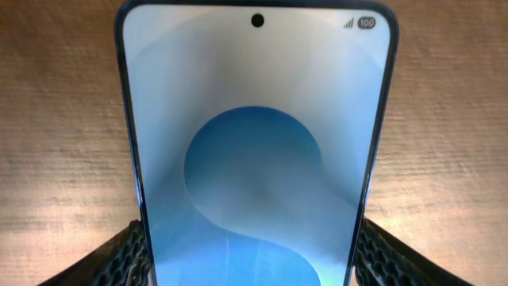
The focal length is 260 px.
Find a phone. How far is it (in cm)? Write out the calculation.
Position in the image: (255, 78)
Edge pixels: (130, 142), (377, 142)
Apparent size = 377 - 130 = 247 px
Physical size ~ 7.6 cm
Distance = focal length * physical size / apparent size = 260 * 7.6 / 247 = 8.0 cm
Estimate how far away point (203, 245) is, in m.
0.091
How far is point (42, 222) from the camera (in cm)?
9.7
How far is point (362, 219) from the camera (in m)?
0.090
